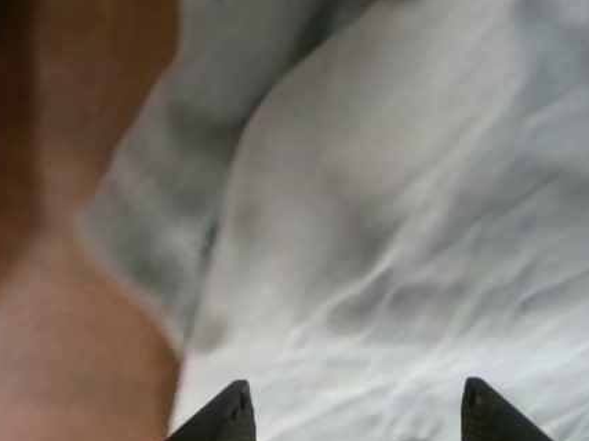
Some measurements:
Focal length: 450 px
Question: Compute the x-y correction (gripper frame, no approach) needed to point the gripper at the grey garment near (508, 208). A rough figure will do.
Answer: It's 5 cm right and 2 cm up in the gripper's frame.

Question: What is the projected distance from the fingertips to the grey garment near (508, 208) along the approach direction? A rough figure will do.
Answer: Still 6 cm.

